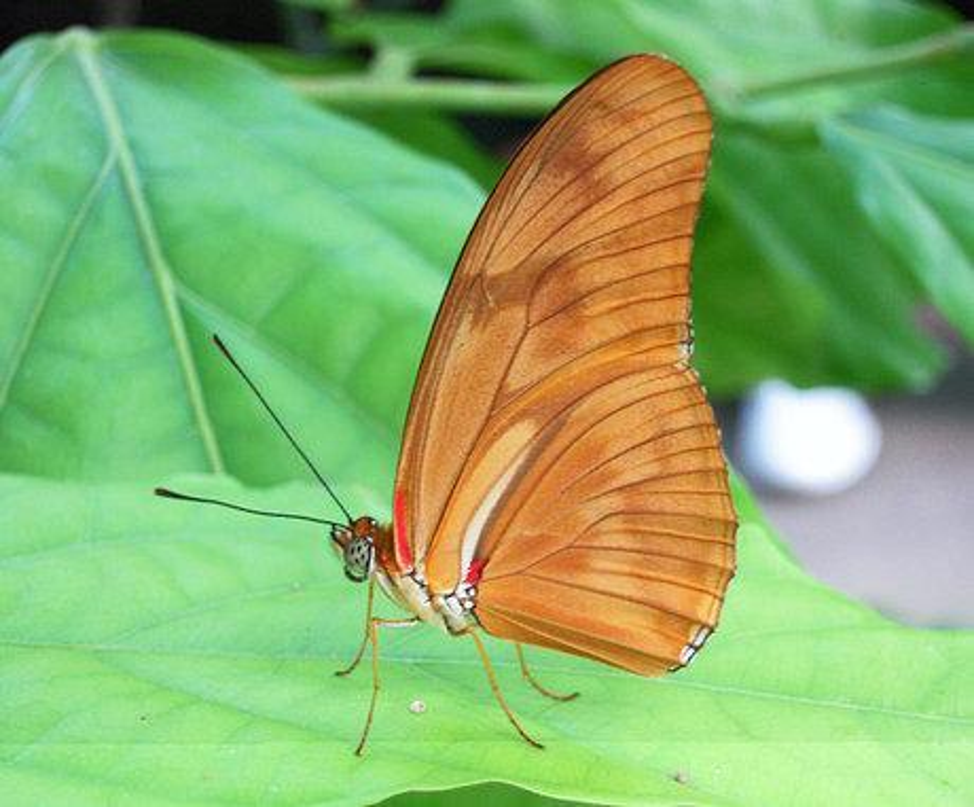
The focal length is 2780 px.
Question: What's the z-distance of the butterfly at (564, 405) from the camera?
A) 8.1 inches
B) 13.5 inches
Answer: A

